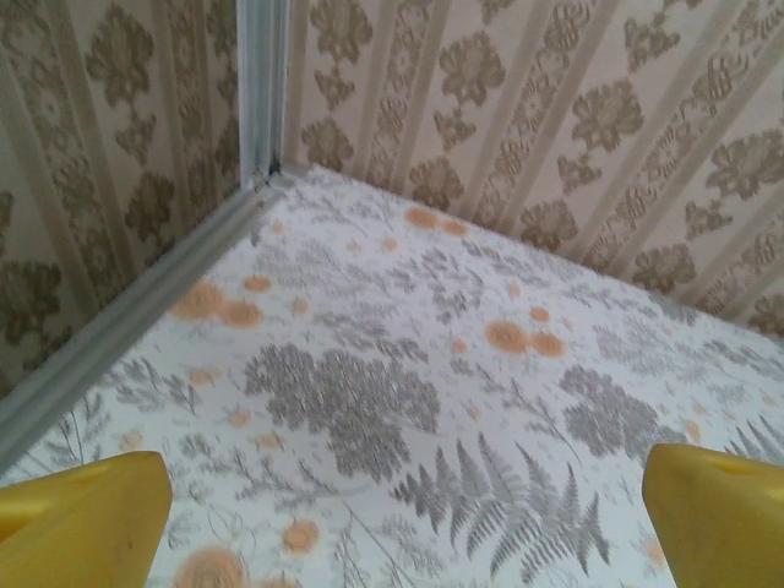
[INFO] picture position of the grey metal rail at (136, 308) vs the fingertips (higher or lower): higher
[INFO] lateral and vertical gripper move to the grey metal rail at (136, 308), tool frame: 22.1 centimeters left / 11.2 centimeters down
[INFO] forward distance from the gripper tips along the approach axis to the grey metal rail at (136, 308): 28.3 centimeters
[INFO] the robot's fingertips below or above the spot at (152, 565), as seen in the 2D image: above
